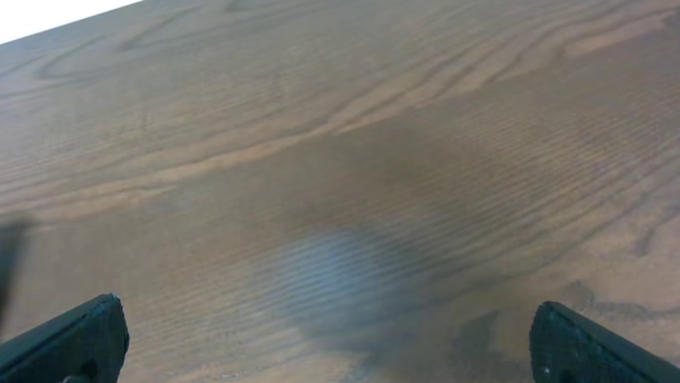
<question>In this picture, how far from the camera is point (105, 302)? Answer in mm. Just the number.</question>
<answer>87</answer>
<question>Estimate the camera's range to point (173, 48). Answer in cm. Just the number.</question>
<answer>46.6</answer>
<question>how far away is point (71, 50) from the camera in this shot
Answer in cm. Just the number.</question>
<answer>49.4</answer>
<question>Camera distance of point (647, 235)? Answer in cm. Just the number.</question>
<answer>27.4</answer>
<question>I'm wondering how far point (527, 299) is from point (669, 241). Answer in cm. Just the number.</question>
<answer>10.0</answer>
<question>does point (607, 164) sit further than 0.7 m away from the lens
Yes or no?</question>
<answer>No</answer>
